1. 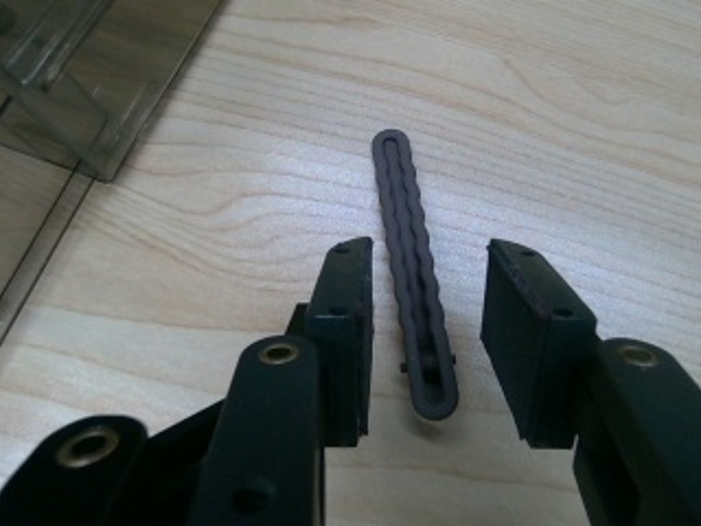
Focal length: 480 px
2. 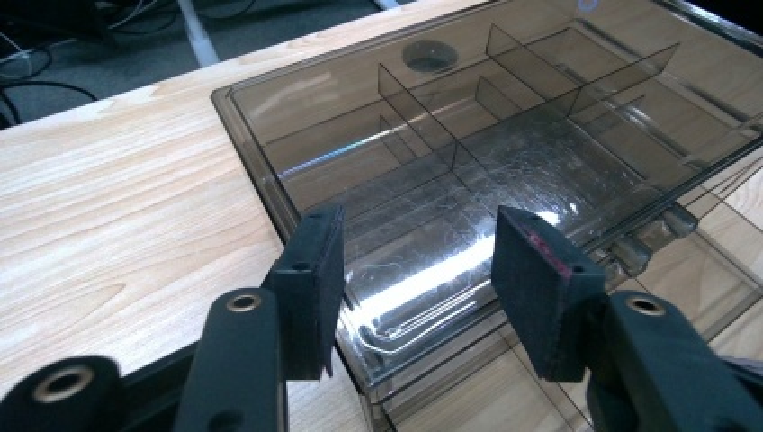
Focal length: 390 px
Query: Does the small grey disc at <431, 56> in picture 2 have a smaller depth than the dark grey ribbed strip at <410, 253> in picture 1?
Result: no
